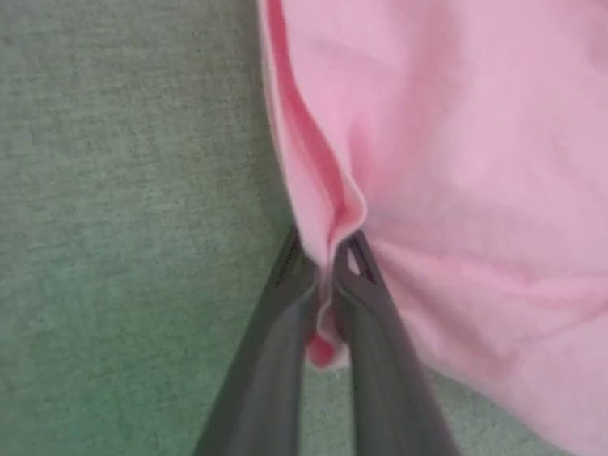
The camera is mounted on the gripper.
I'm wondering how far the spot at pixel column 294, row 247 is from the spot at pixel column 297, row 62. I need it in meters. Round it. 0.04m
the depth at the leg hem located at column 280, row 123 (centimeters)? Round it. 9cm
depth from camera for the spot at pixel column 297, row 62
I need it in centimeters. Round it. 10cm
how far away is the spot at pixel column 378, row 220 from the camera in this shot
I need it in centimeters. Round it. 11cm
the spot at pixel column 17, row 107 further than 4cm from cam Yep
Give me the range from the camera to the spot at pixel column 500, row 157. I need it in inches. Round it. 4in
